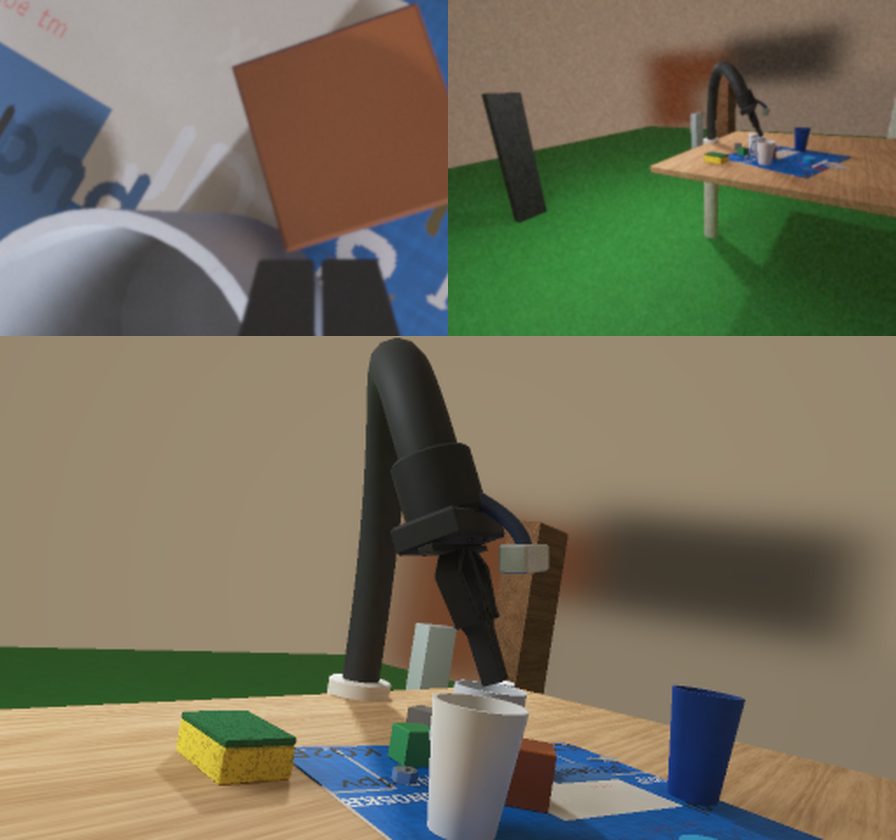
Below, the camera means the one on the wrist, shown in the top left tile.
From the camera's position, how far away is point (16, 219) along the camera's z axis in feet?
0.701

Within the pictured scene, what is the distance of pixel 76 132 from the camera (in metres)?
0.211

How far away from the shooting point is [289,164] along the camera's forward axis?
14.1 cm

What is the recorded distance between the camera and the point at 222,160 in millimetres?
195

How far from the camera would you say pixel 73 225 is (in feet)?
0.386

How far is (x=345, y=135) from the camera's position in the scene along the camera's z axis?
138 millimetres

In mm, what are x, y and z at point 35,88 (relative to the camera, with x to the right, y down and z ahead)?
(-63, -27, 216)

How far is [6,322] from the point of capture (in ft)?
0.459

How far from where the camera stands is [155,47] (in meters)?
0.205

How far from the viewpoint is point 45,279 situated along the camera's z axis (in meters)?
0.146
